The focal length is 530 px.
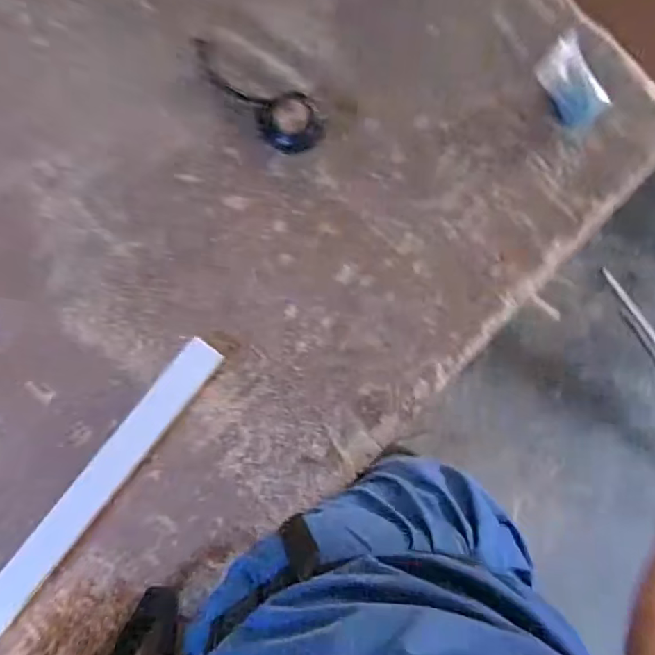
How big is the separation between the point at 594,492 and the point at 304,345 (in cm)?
112.3

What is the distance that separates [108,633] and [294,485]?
23.8 cm

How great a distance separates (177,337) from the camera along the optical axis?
0.586m

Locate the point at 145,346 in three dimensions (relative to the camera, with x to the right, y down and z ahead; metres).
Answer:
(-0.194, 0.021, 0.583)

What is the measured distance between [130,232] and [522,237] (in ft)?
1.447

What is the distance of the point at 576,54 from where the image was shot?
594mm

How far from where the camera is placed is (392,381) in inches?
22.84

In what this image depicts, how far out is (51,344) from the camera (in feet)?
1.913

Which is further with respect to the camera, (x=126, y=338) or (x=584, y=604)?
(x=584, y=604)

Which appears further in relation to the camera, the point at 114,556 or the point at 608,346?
the point at 608,346

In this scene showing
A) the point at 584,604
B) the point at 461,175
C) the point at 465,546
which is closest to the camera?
the point at 465,546

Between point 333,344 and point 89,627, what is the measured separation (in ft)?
1.253

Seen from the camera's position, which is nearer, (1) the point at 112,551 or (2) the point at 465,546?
(2) the point at 465,546

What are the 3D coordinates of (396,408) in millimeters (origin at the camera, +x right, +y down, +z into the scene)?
(77, 91, 576)

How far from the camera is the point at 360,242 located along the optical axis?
0.598m

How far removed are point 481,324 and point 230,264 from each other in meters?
0.290

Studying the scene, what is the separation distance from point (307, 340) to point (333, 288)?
6.4cm

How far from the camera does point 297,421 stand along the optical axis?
575 mm

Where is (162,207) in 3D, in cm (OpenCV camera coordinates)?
(-18.0, -13.1, 60.2)

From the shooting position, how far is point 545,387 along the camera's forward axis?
135.2cm

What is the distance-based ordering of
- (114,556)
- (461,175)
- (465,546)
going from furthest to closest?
1. (461,175)
2. (114,556)
3. (465,546)

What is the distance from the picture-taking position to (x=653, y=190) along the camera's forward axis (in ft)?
4.479

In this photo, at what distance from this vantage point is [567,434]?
135.2cm
